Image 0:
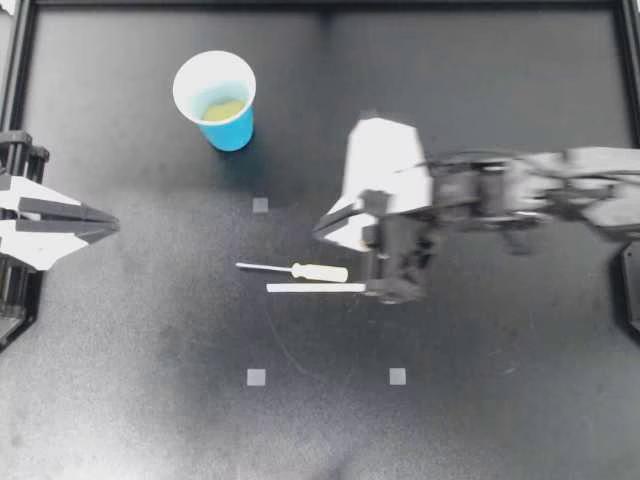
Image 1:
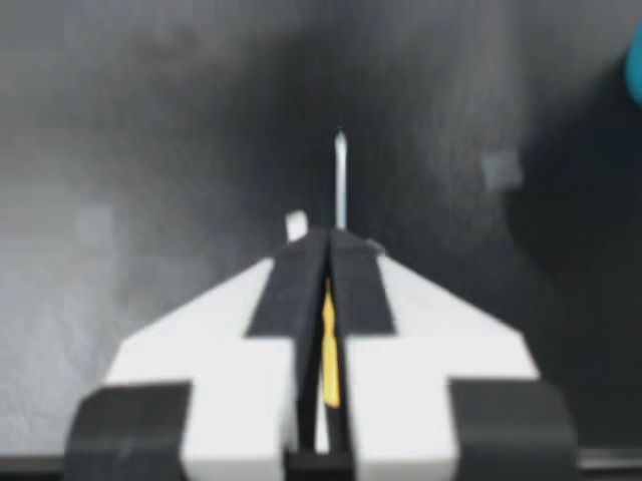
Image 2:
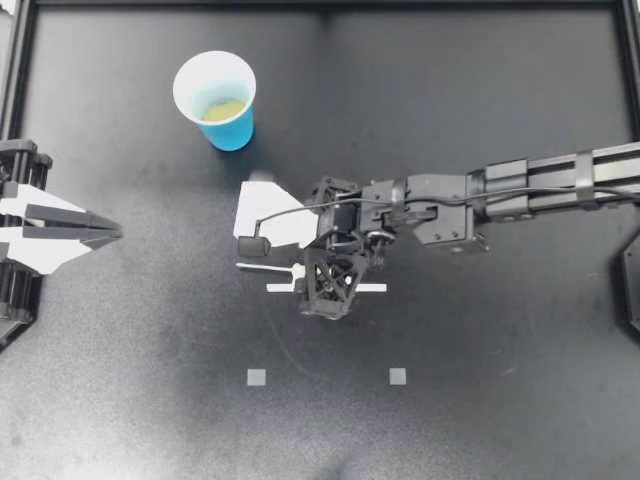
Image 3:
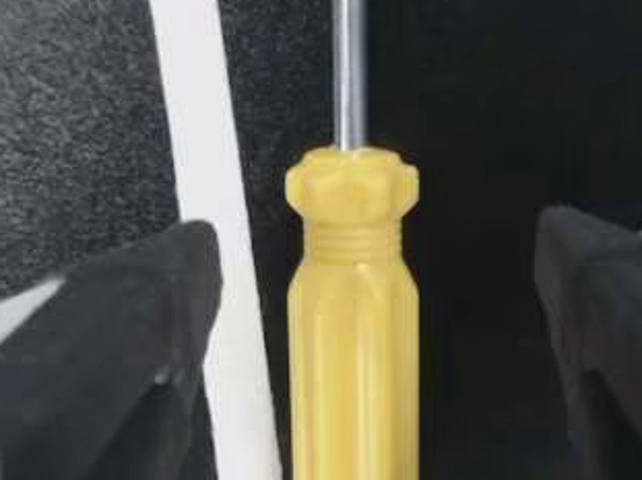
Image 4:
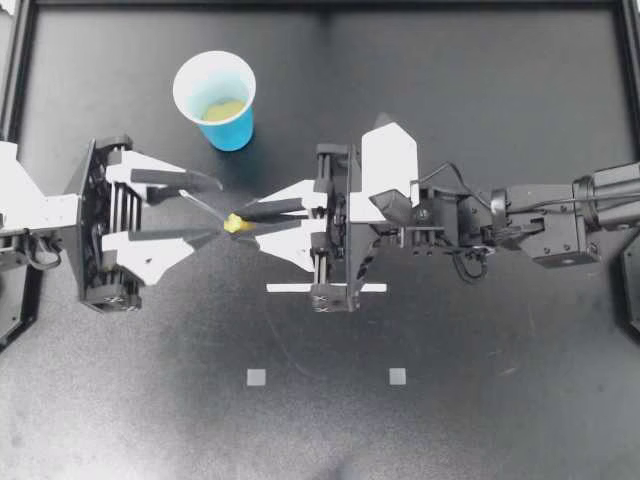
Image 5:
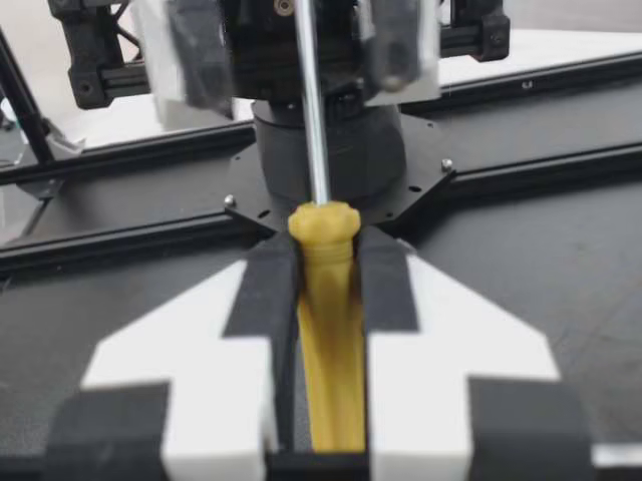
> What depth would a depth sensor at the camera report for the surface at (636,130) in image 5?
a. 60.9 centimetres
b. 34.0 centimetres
a.
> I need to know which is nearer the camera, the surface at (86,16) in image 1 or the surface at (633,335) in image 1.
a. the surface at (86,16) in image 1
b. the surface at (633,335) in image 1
b.
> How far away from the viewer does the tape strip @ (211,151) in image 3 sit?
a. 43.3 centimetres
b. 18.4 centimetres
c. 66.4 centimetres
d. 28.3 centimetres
b.
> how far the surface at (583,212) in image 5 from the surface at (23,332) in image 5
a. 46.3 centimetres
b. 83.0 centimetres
a.
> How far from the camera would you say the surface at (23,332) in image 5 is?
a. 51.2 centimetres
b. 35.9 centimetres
a.
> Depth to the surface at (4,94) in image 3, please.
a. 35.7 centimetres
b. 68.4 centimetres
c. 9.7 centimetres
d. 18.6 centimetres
d.
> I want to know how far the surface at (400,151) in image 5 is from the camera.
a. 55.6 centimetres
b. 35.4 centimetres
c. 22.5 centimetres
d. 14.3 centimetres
a.
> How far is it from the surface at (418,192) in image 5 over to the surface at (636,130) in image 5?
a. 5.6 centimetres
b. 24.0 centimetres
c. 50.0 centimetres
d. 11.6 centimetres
b.
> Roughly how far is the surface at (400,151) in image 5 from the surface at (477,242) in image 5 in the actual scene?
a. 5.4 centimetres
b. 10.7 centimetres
b.
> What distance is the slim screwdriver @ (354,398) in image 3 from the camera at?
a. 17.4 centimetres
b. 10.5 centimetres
a.
